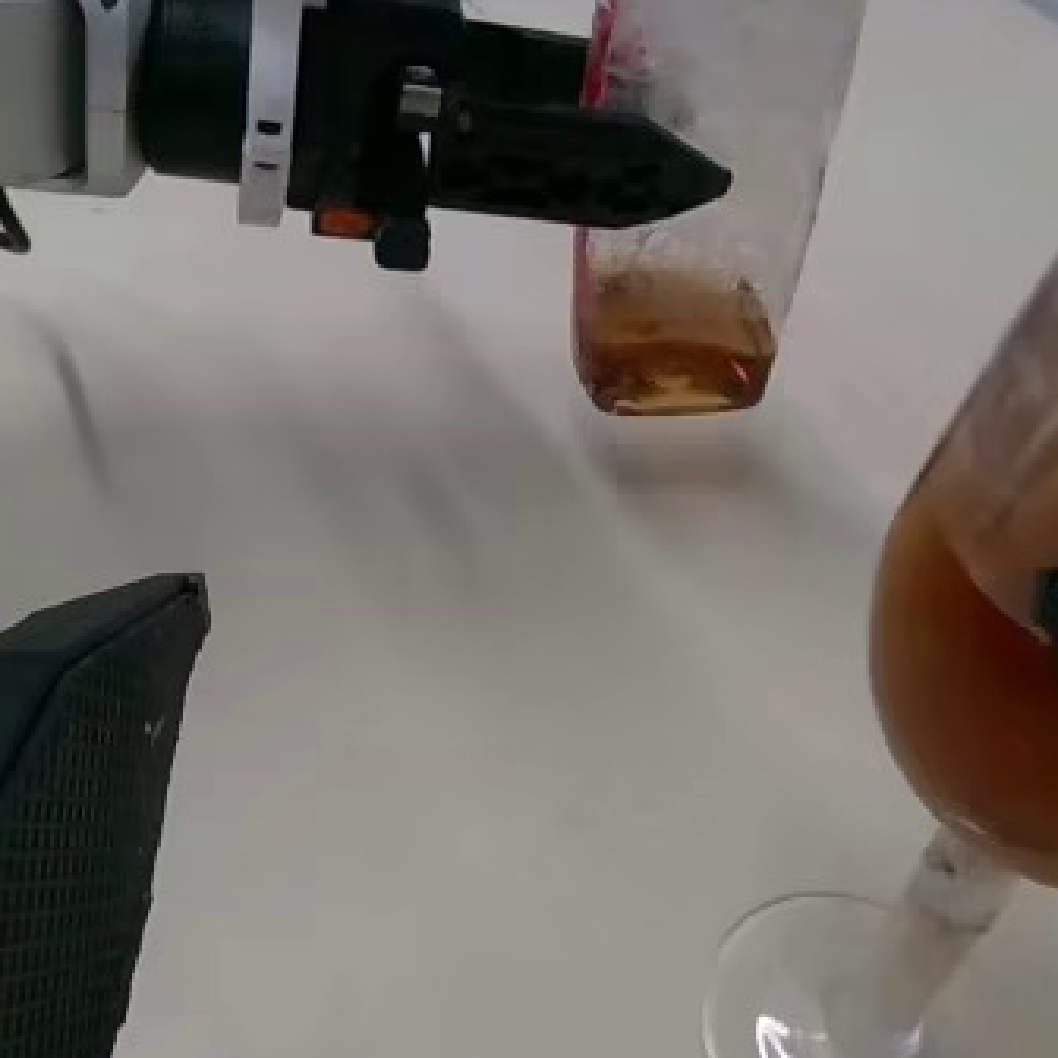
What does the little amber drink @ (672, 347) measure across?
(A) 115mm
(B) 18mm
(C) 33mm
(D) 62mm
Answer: D
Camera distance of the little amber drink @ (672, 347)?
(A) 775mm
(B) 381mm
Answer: B
